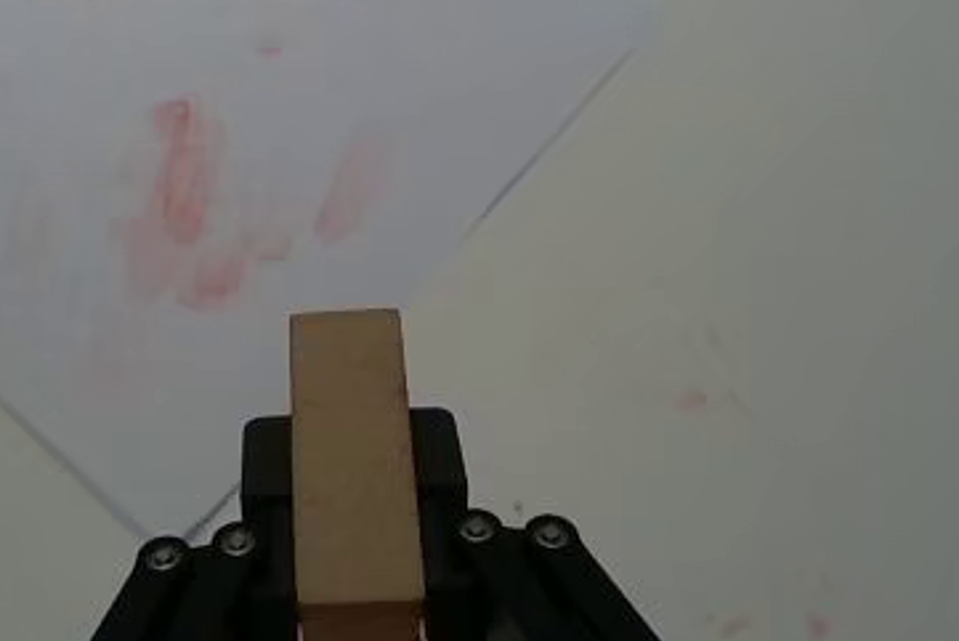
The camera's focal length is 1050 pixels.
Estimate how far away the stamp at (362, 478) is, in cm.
15.5
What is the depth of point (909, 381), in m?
0.237
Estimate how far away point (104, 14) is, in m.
0.324
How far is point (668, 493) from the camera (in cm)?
22.8
